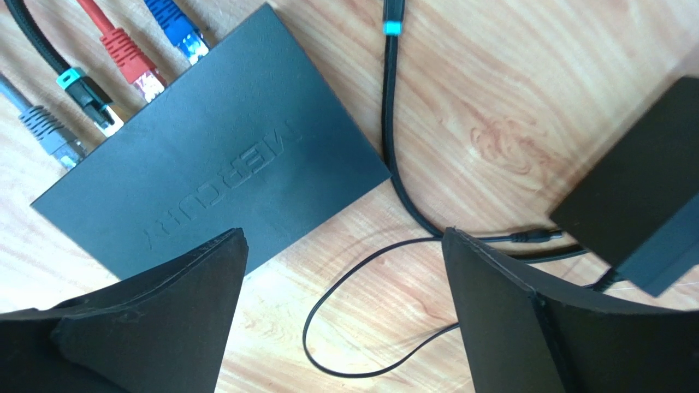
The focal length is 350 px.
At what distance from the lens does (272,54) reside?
0.159 meters

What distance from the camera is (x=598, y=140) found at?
0.208 meters

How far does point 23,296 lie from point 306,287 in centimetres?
18.4

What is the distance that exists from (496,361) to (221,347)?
0.288ft

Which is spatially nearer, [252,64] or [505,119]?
[252,64]

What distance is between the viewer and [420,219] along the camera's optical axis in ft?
0.708

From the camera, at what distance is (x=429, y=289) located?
0.795 ft

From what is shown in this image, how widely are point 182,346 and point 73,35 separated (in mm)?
171

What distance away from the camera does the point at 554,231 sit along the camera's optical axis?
0.229 meters

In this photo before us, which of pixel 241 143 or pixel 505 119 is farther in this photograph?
pixel 505 119

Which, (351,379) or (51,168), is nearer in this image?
(51,168)

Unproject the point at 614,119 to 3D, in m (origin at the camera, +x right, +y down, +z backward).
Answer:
(0.157, -0.044, -0.203)

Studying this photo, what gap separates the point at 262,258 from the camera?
19.7 cm

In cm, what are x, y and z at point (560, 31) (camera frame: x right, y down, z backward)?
(11.3, -8.6, -18.4)

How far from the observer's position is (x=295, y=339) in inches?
9.95

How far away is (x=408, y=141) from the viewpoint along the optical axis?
0.202 m

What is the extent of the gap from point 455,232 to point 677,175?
0.137m
